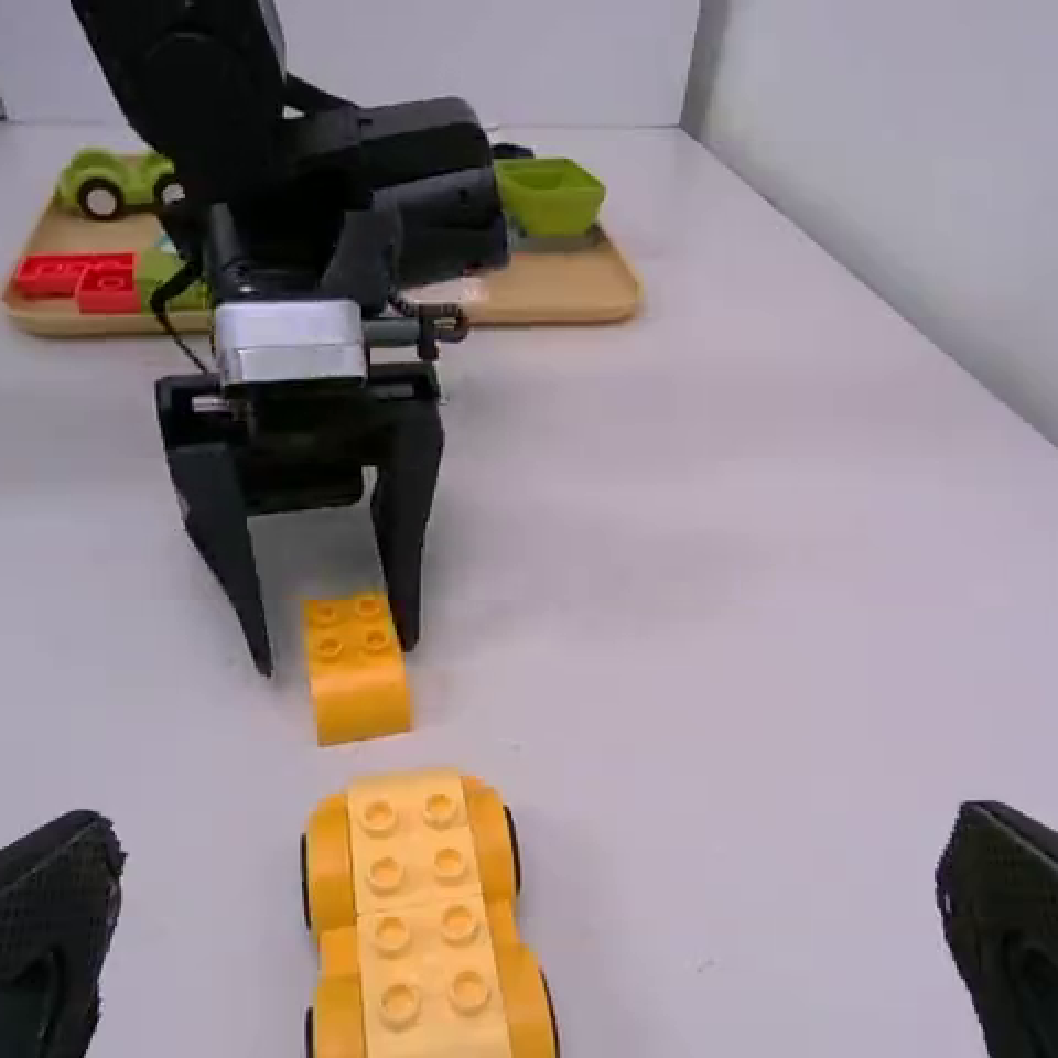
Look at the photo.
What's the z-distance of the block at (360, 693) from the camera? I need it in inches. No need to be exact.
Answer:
11 in
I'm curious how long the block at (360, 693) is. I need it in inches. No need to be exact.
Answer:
2 in
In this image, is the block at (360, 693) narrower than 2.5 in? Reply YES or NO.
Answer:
YES
